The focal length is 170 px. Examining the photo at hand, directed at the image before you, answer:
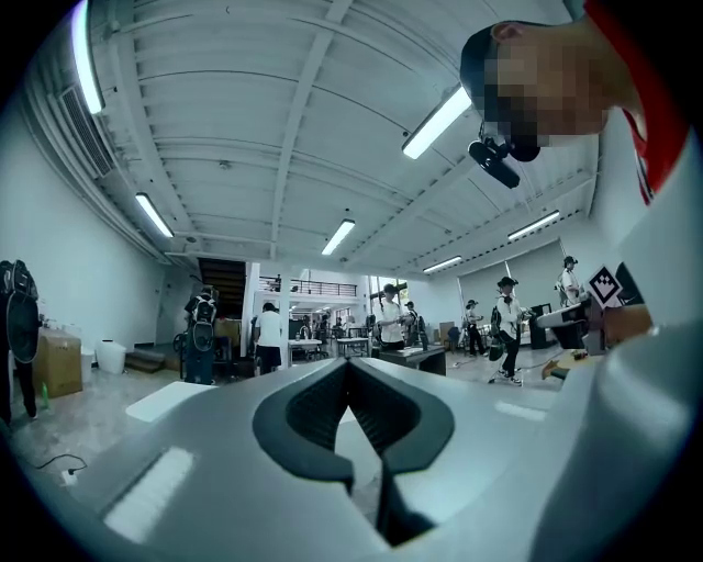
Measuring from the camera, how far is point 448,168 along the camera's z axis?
1.753 meters

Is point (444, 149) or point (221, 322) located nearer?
point (444, 149)

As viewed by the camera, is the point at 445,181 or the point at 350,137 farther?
the point at 445,181

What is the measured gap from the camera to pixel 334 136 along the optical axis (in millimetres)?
1426

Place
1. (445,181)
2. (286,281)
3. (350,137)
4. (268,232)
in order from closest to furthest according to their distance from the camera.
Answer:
1. (350,137)
2. (445,181)
3. (268,232)
4. (286,281)

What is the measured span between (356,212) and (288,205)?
3.707ft

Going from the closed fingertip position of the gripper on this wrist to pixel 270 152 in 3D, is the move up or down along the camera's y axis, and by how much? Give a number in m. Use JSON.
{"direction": "up", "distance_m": 1.508}

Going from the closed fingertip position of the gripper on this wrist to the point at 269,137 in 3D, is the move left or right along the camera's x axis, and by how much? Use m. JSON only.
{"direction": "left", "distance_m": 0.852}

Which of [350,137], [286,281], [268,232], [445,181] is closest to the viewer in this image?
[350,137]

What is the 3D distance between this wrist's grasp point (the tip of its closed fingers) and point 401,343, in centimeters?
254.3

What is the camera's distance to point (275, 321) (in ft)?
9.464

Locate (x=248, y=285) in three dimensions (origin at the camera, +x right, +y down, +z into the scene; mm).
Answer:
(-2523, 165, 3797)

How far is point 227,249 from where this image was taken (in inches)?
134.99

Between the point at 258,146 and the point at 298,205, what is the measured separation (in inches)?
44.13

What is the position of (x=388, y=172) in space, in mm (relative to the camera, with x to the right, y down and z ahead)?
(504, -1387, 1911)

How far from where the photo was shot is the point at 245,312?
3593 millimetres

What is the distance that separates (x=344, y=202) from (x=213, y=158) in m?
1.904

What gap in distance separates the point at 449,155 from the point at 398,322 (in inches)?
90.93

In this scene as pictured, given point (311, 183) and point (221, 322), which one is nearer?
point (311, 183)

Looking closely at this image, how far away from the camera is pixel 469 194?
2177mm

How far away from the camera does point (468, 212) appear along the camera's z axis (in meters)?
2.611

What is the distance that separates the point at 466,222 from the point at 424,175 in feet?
5.682

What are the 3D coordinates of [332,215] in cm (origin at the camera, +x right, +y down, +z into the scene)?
(-29.8, -111.2, 277.3)

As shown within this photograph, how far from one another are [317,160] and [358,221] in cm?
140.2

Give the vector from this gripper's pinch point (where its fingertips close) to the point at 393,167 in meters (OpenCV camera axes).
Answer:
(0.550, -1.467, 1.712)

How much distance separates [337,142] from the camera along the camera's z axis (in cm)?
149.3

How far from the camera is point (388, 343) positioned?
2.337 metres
